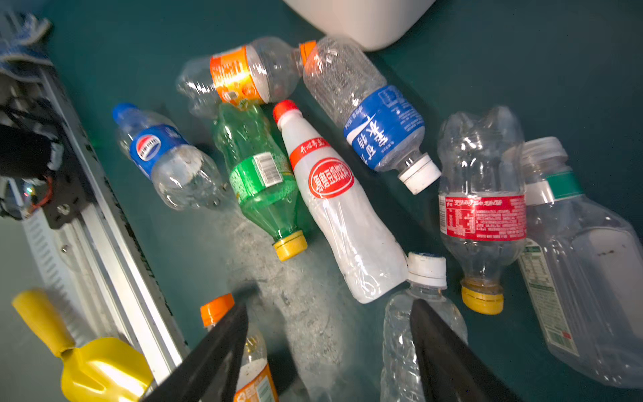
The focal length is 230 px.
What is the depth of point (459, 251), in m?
0.189
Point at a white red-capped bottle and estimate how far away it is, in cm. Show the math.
Location: (341, 208)
Opposite edges: (289, 101), (387, 292)
Size in the image = sqrt((387 - 289)**2 + (292 - 101)**2) = 215 px
Physical size ~ 19.4 cm
Depth = focal length * physical size / size in the image = 230 * 19.4 / 215 = 20.8 cm
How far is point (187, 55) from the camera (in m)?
0.321
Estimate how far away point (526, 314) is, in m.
0.206
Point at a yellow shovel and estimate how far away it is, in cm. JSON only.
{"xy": [90, 365], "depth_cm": 24.8}
